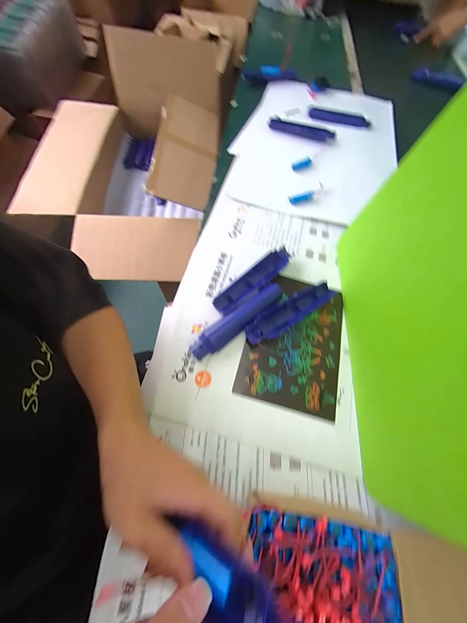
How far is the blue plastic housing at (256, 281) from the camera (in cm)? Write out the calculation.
Edge pixels: (217, 311), (288, 252)
Real span ~ 15.2 cm
Apparent span = sqrt((288 - 217)**2 + (311 - 252)**2) = 92 px
Focal length ~ 230 px
Depth = focal length * real span / apparent span = 230 * 15.2 / 92 = 38.0 cm
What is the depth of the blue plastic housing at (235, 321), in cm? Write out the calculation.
Edge pixels: (191, 355), (280, 287)
Real span ~ 17.0 cm
Apparent span = sqrt((280 - 191)**2 + (355 - 287)**2) = 112 px
Depth = focal length * real span / apparent span = 230 * 17.0 / 112 = 34.9 cm
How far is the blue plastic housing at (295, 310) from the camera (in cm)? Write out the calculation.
Edge pixels: (247, 341), (327, 286)
Real span ~ 15.4 cm
Apparent span = sqrt((327 - 247)**2 + (341 - 286)**2) = 97 px
Depth = focal length * real span / apparent span = 230 * 15.4 / 97 = 36.5 cm
